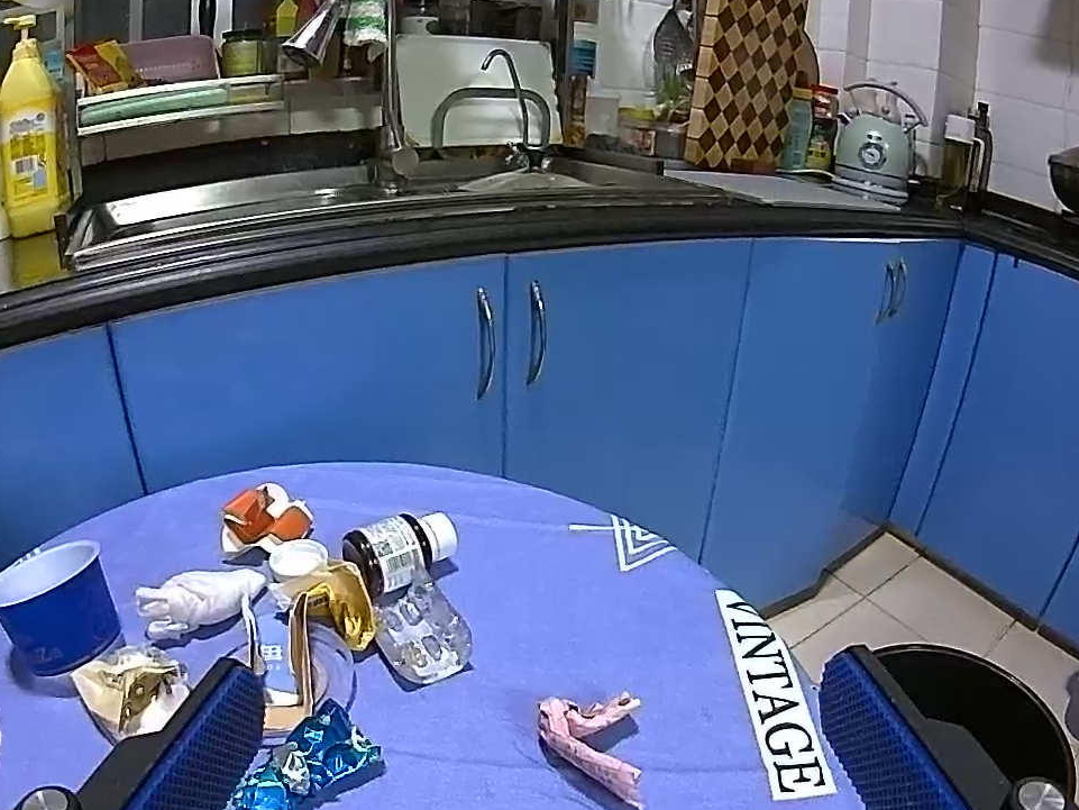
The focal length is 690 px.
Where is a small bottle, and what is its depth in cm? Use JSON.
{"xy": [387, 552], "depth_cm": 41.1}
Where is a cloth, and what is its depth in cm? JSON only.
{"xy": [194, 598], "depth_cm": 37.3}
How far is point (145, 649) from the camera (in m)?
0.348
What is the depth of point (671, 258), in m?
0.769
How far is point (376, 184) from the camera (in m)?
0.952
